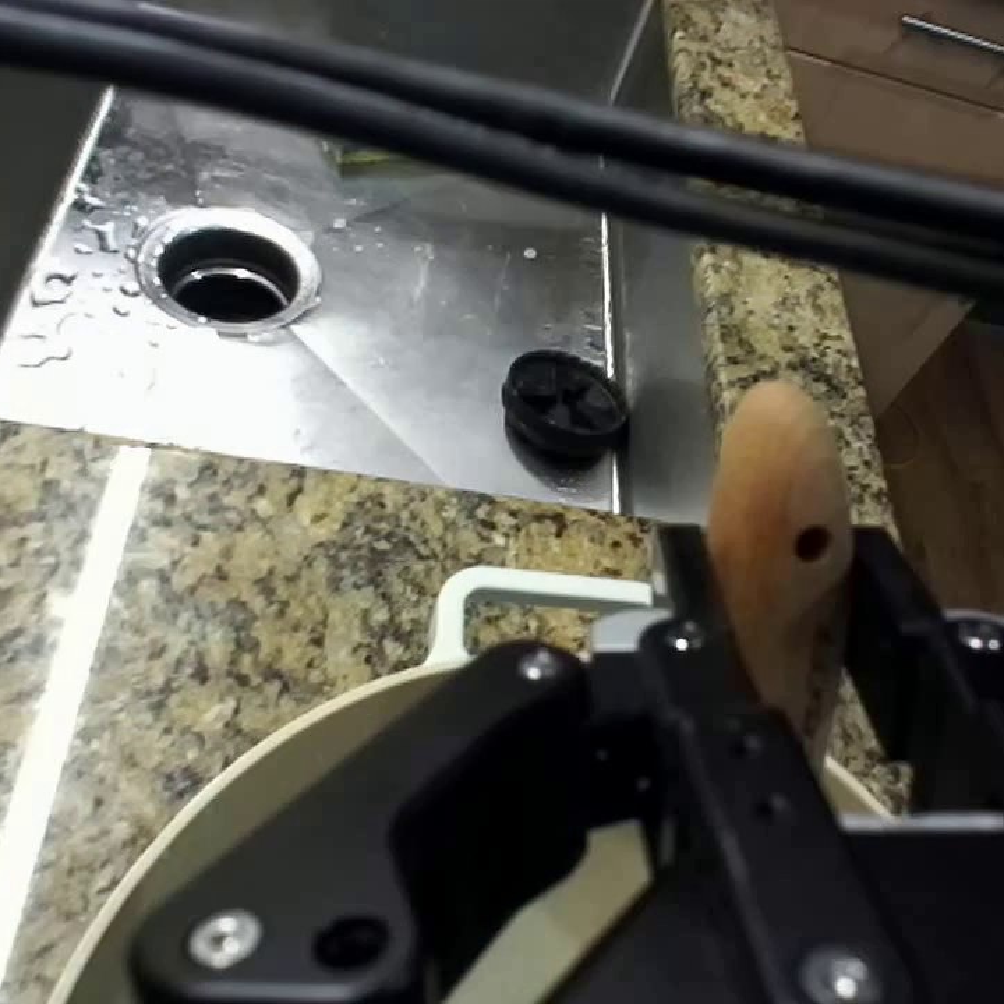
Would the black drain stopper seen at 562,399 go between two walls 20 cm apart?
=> Yes
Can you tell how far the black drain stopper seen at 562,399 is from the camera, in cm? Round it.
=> 68 cm
